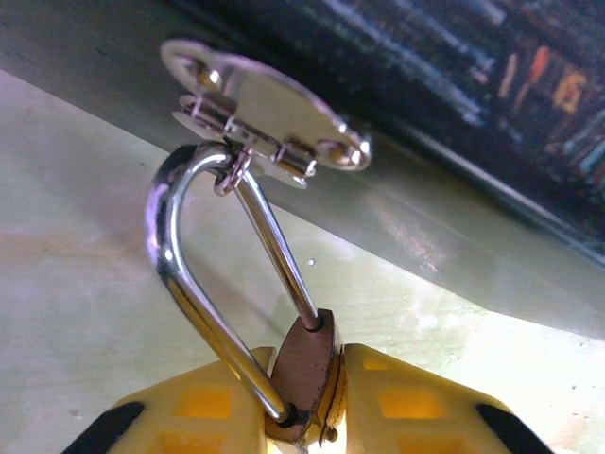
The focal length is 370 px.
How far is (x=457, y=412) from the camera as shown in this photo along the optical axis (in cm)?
6.1

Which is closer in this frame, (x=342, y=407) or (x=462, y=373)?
(x=342, y=407)

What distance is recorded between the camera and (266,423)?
72 mm

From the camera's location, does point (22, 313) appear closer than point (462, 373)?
Yes

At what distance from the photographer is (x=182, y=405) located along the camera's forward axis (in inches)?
2.65

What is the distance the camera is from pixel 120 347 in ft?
0.341

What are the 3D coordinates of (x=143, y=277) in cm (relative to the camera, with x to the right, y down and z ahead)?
(-4.5, 1.5, 10.6)

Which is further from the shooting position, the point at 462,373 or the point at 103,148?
the point at 462,373

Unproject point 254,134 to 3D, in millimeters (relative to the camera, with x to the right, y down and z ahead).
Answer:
(-6, -12, 50)

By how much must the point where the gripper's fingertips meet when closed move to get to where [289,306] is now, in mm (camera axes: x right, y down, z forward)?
(-5, -4, 23)

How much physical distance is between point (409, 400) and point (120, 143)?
0.320 ft

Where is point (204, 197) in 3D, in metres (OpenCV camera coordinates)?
(-0.029, -0.009, 0.111)

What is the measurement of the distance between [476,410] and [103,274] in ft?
0.314

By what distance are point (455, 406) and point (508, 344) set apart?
0.098m

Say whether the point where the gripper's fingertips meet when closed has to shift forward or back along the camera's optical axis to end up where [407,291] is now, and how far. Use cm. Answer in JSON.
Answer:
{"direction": "forward", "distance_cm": 3.5}

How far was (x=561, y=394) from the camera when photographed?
0.151 metres

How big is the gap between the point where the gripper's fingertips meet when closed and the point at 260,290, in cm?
2.7

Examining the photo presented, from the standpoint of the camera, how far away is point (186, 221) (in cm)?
10.9

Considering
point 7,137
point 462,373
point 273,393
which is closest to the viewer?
point 273,393

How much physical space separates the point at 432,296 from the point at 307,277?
48 mm

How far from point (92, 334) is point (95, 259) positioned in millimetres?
21

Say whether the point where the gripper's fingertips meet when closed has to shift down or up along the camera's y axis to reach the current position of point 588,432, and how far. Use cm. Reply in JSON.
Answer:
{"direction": "down", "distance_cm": 5.7}

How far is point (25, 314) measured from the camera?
9.7cm

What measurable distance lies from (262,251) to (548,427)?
0.138 metres

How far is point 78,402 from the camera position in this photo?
10.1cm

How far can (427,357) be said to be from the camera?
5.22 inches

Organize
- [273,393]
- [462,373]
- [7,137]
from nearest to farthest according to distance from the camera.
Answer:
[273,393] < [7,137] < [462,373]
